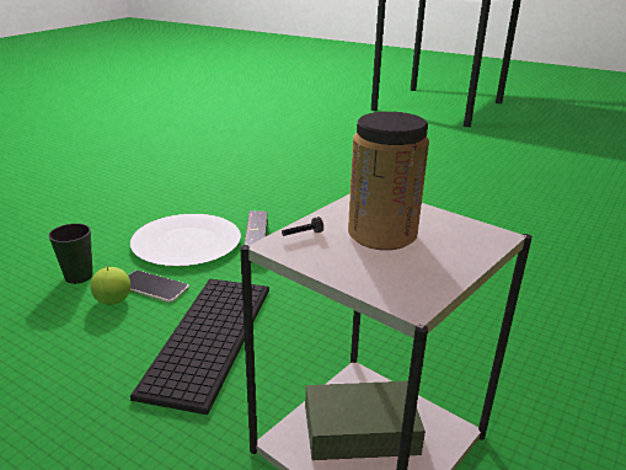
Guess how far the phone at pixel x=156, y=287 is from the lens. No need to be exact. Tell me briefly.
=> Somewhere near 46 in.
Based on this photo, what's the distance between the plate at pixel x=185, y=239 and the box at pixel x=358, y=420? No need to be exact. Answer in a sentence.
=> They're about 29 in apart.
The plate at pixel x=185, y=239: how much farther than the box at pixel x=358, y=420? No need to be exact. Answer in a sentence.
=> The plate at pixel x=185, y=239 is farther by 23 in.
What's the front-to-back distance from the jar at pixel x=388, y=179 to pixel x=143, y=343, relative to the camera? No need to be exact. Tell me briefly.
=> Something like 16 in.
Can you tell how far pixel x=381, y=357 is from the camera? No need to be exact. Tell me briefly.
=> About 40 in from the camera.
